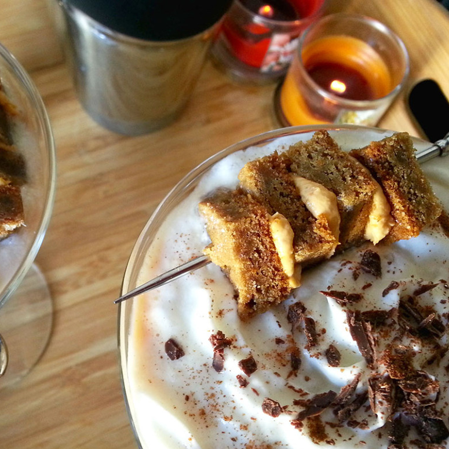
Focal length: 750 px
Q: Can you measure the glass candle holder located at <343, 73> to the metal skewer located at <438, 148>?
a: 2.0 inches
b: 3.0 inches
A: b
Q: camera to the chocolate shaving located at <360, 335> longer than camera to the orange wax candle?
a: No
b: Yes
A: a
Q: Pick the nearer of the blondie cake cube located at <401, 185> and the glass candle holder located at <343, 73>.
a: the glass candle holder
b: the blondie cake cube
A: b
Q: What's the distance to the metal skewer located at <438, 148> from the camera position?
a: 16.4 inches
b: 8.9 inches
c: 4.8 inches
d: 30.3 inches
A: b
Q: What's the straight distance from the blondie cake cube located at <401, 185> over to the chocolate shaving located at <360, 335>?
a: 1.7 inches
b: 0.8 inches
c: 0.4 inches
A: a
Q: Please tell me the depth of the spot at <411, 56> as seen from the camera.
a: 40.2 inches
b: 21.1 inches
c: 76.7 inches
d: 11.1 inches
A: d
